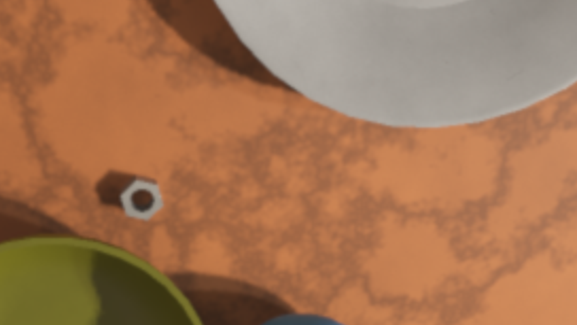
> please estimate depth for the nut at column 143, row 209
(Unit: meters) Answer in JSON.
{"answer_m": 0.300}
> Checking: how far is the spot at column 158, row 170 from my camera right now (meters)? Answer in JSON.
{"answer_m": 0.302}
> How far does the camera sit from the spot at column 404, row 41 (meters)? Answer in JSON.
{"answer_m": 0.303}
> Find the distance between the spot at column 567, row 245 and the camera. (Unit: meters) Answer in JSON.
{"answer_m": 0.361}
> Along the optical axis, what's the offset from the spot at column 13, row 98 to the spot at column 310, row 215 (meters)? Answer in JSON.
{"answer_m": 0.047}
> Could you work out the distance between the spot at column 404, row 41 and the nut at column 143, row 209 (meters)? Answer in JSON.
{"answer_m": 0.124}
